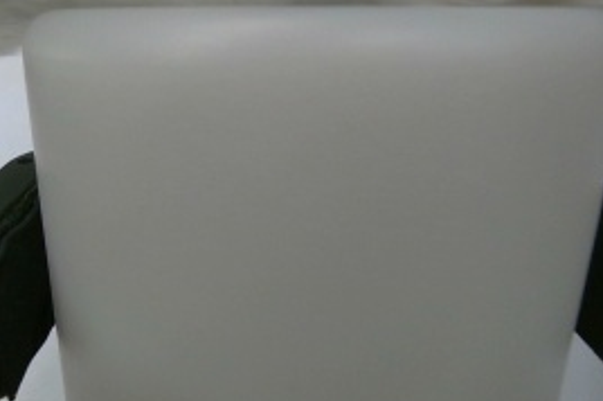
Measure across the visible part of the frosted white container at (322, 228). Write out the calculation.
Physical span ≈ 7.4 cm
Edges: (43, 218), (597, 218)
Span in the image = 597 − 43 = 554 px
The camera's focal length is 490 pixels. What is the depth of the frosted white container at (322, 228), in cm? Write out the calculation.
Distance from the camera = focal length × physical span ÷ span in the image = 490 × 7.4 ÷ 554 = 6.5 cm
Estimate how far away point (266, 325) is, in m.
0.07
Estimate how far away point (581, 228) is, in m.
0.06
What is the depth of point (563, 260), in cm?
6.3
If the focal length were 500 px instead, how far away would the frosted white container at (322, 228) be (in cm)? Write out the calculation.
Distance from the camera = focal length × physical span ÷ span in the image = 500 × 7.4 ÷ 554 = 6.7 cm
